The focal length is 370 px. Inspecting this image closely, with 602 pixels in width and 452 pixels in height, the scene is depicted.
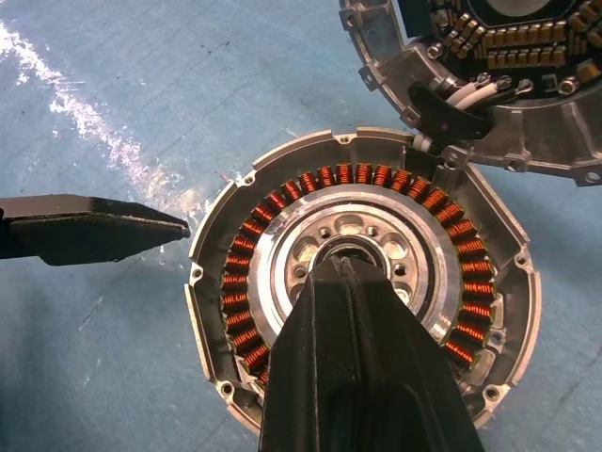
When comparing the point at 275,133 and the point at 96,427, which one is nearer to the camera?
the point at 96,427

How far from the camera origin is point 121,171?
18.3 cm

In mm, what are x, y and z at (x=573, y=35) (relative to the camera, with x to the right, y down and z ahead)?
(57, -40, 76)

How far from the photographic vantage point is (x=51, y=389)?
14.0cm

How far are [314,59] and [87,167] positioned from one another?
12.9cm

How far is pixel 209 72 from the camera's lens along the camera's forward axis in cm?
20.3

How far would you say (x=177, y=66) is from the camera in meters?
0.21

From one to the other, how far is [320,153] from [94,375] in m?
0.12

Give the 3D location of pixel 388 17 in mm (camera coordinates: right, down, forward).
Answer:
(25, -57, 100)

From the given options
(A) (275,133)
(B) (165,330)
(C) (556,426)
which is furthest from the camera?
(A) (275,133)

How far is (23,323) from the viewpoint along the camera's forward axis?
0.507 feet

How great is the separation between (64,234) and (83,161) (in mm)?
86

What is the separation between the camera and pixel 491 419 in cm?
11.6

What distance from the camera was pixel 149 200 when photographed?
0.17 metres

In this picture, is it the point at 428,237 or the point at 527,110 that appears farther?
the point at 428,237

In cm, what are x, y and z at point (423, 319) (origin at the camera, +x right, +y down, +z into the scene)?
(3.7, 2.7, 10.9)

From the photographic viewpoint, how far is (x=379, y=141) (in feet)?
0.41

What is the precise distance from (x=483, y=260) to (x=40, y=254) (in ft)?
0.47

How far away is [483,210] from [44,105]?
0.24 metres

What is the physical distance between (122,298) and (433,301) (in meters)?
0.12

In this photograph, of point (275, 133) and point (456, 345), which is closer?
point (456, 345)

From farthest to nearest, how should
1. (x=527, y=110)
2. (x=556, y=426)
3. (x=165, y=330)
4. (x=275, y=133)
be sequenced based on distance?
(x=275, y=133)
(x=165, y=330)
(x=556, y=426)
(x=527, y=110)

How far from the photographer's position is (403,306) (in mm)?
72
